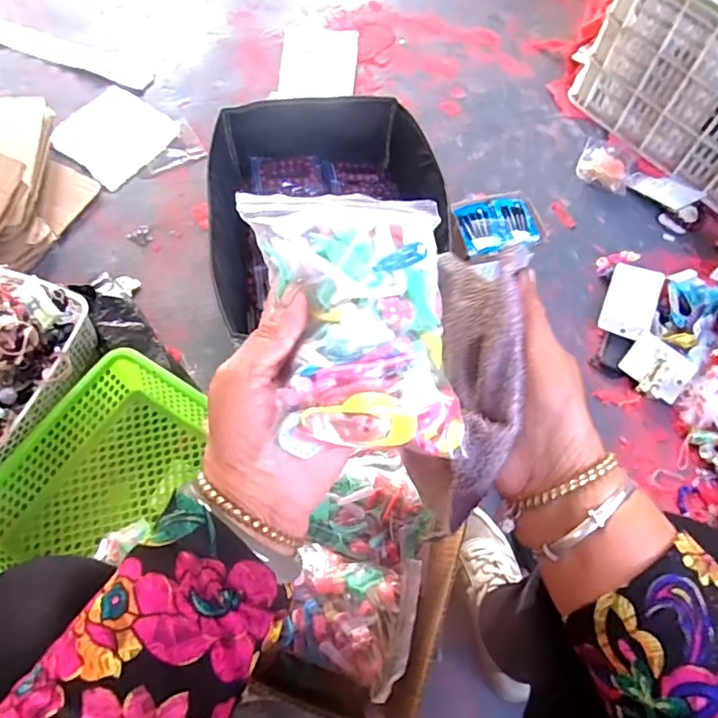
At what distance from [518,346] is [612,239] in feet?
2.932

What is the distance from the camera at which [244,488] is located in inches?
10.61

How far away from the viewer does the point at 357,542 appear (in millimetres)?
503

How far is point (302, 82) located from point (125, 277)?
0.585m

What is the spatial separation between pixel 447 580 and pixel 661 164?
3.339 feet

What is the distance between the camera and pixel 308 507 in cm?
29.3

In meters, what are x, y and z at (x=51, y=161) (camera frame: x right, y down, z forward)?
(-0.569, -0.366, 1.030)

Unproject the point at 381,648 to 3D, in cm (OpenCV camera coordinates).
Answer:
(1.9, 24.0, 46.1)

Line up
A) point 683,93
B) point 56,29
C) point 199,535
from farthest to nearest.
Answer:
point 56,29
point 683,93
point 199,535

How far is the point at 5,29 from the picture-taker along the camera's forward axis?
1191 mm

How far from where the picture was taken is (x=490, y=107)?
3.903 ft

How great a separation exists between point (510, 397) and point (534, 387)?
0.045 ft

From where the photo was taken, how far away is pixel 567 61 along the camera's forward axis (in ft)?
4.173

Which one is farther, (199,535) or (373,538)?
(373,538)

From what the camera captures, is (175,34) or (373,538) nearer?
(373,538)

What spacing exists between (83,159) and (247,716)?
96.4 centimetres

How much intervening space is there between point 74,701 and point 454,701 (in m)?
0.594

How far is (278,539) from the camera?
279 mm

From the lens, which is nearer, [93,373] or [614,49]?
[93,373]

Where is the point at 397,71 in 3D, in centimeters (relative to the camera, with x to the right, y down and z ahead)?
(8.4, -63.1, 122.2)

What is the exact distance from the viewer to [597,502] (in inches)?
10.91

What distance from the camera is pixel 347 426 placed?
0.263m

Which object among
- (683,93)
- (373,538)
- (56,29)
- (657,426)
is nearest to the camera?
(373,538)
